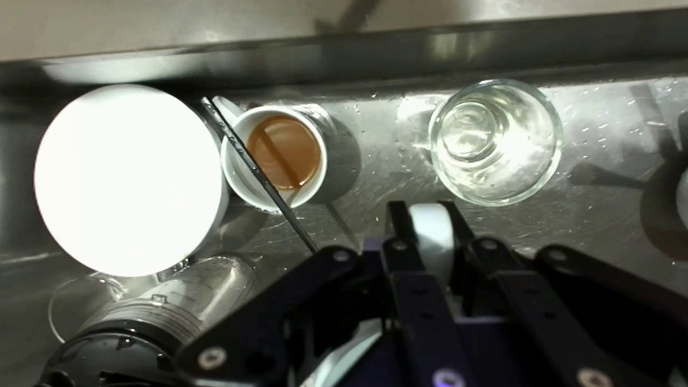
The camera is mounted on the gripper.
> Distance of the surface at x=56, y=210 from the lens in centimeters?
35.4 cm
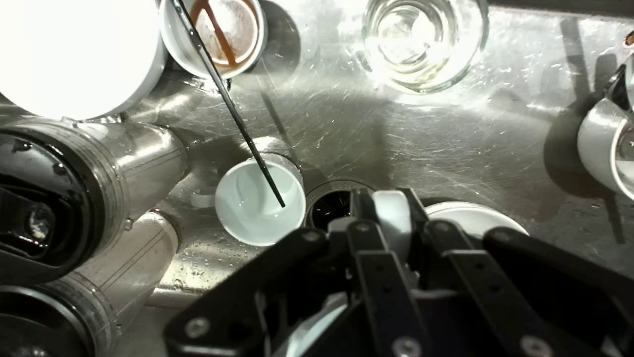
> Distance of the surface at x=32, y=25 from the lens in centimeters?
30.7 cm
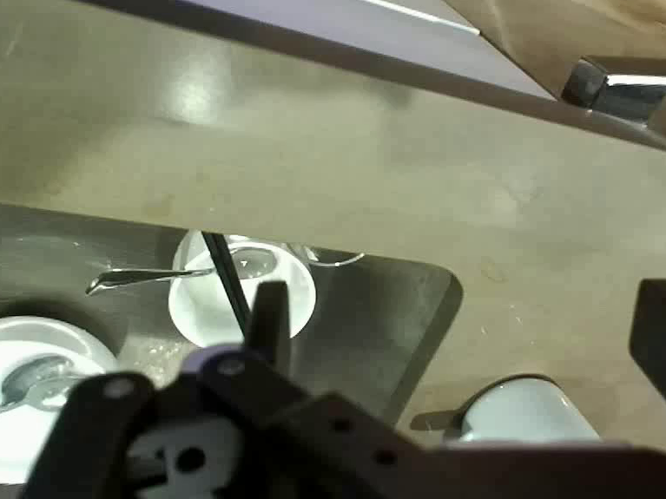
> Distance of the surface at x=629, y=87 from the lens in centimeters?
40.7 cm
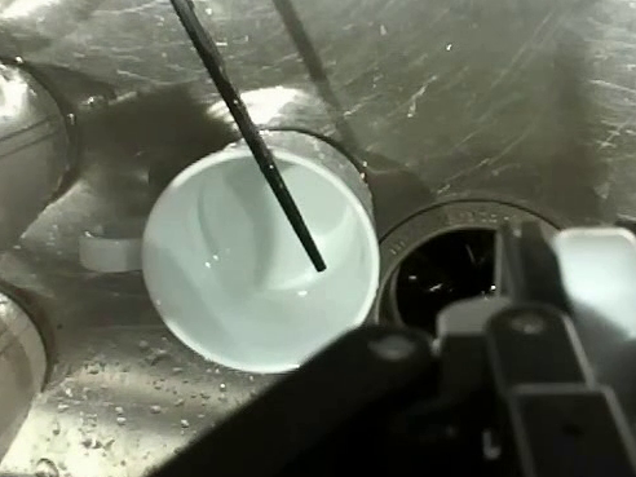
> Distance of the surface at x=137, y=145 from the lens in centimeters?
42.3 cm
